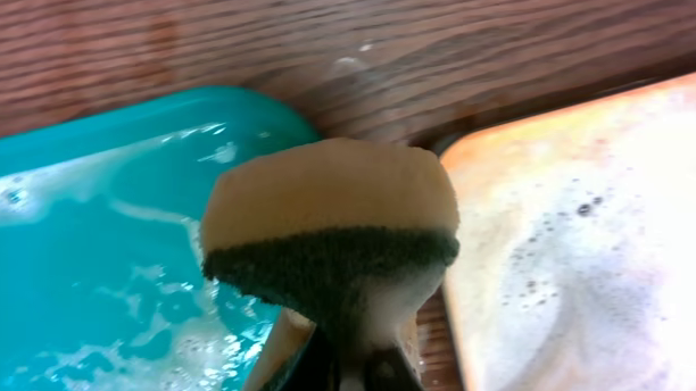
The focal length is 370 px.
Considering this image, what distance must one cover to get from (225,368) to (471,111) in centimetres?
17.7

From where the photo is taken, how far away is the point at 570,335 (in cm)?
19.7

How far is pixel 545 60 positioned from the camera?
0.551 feet

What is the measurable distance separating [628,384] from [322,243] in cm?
23.7

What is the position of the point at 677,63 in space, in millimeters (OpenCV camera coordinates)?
(156, -63, 173)

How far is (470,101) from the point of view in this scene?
17.0 cm

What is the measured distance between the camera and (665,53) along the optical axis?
0.17m

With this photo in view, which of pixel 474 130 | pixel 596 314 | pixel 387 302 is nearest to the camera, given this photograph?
pixel 387 302

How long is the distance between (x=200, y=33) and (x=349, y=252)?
0.13m

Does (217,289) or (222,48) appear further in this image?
(217,289)

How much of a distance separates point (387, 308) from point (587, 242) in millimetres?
151

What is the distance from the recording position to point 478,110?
0.17 m

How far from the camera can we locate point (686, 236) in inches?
7.32

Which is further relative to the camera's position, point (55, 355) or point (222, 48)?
point (55, 355)

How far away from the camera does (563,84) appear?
6.74 inches

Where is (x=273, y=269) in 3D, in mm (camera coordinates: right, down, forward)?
(-15, 15, 77)

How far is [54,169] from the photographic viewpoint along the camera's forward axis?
0.16 m

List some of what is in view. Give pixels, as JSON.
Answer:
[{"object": "sponge", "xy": [330, 210]}]
